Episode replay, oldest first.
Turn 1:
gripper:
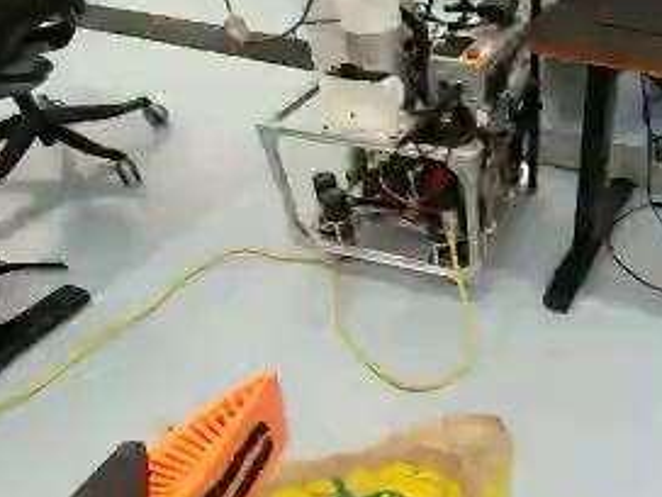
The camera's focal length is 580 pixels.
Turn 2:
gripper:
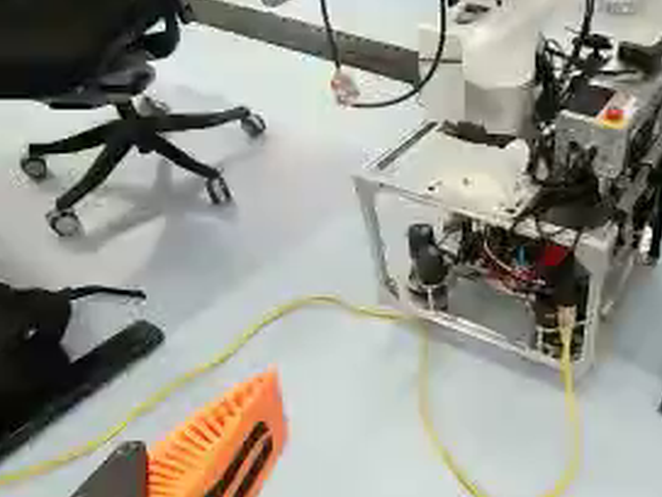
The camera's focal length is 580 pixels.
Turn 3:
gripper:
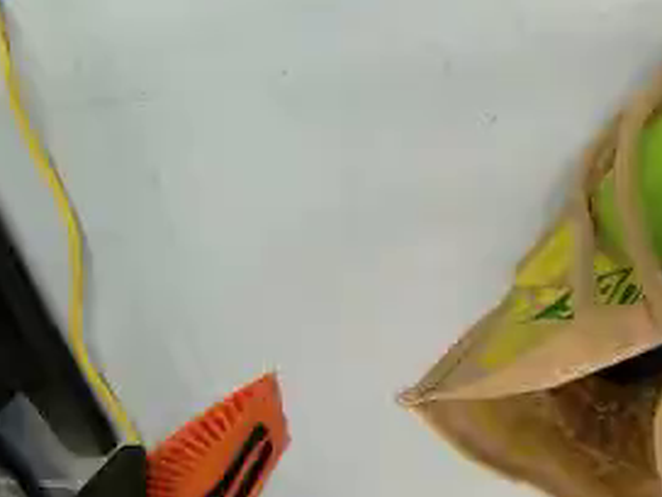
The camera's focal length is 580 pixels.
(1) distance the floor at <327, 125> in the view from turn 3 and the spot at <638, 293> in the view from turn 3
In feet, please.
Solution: 1.4 feet
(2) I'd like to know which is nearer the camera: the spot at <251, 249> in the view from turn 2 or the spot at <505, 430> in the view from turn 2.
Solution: the spot at <505, 430> in the view from turn 2
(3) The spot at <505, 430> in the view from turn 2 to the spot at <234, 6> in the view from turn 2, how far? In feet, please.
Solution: 9.2 feet
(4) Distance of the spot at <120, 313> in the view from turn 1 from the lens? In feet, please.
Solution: 5.2 feet
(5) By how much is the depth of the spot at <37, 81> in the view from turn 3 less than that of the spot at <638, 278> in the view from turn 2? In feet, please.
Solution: 1.4 feet
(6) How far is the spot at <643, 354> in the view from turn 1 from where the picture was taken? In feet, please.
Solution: 3.7 feet
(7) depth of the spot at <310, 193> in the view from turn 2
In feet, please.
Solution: 6.0 feet
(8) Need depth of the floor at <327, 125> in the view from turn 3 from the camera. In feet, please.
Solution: 2.2 feet
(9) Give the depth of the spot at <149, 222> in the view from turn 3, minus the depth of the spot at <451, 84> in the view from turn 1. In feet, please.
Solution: -1.3 feet
